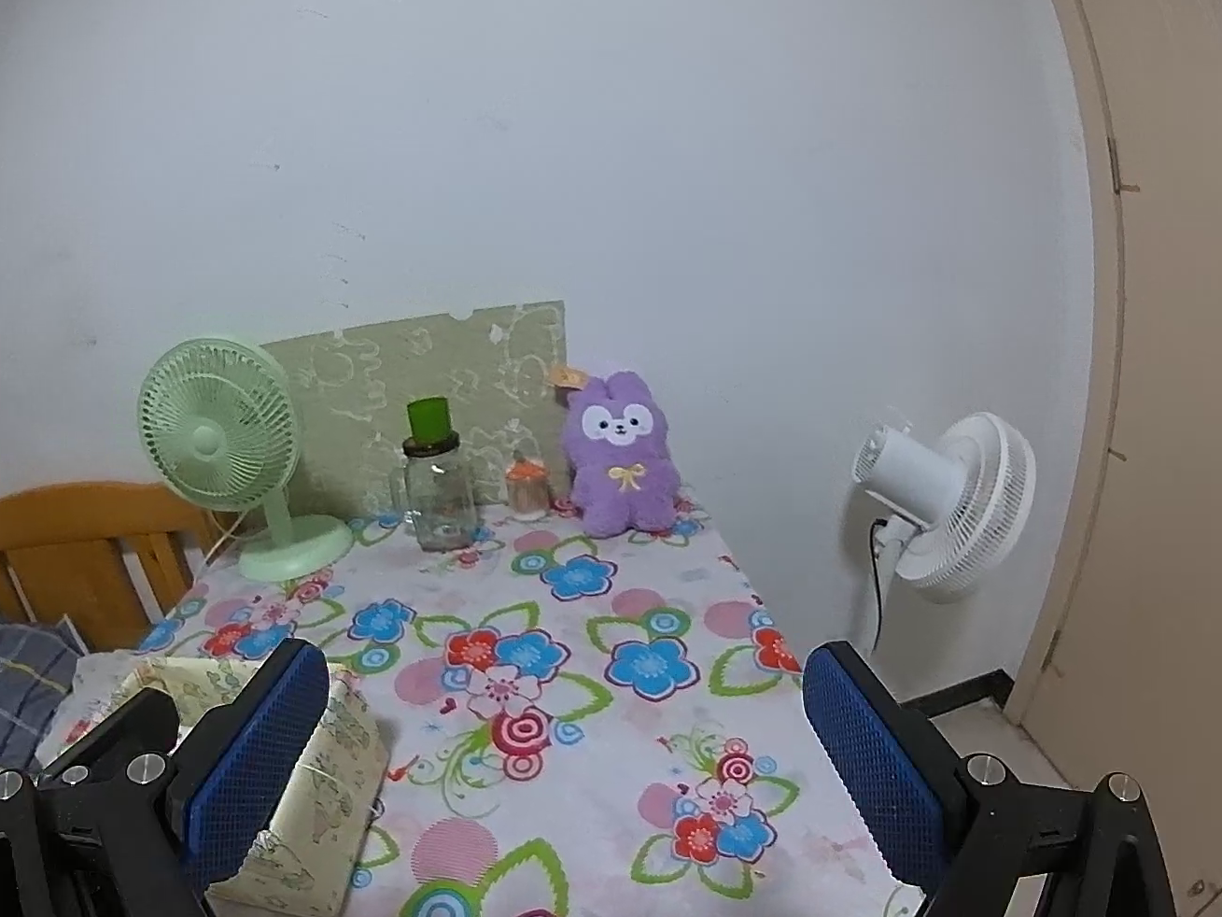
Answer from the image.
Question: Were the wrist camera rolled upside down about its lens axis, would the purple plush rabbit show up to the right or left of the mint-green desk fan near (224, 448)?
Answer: left

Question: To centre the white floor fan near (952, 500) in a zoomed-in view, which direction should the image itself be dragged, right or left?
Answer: left

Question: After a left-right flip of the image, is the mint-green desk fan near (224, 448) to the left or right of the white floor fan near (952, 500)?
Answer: right

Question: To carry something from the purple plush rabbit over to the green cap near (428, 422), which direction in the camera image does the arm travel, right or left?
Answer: left

